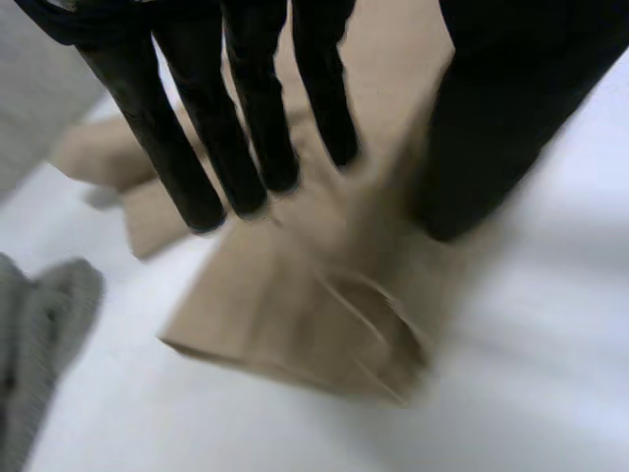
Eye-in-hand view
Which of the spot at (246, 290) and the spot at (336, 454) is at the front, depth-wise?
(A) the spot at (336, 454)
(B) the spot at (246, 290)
A
